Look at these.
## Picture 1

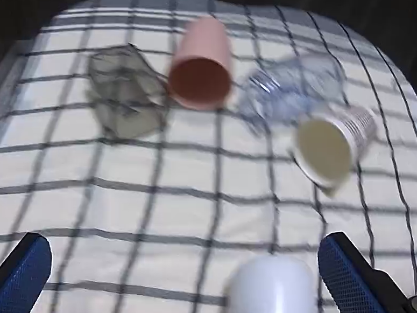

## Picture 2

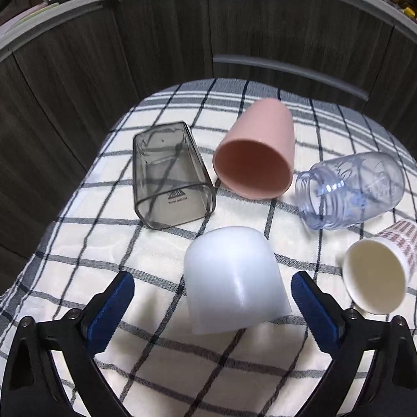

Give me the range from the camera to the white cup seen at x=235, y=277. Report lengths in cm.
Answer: The distance between the lens and the white cup seen at x=235, y=277 is 10.3 centimeters.
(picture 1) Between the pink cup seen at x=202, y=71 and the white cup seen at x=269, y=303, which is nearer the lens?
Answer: In the depth comparison of the white cup seen at x=269, y=303 and the pink cup seen at x=202, y=71, the closer one is the white cup.
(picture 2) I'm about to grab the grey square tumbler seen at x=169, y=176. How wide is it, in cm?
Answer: The breadth of the grey square tumbler seen at x=169, y=176 is about 6.0 centimeters.
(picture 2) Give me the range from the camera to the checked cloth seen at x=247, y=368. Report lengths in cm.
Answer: Seen from the camera, the checked cloth seen at x=247, y=368 lies at a depth of 12.4 centimeters.
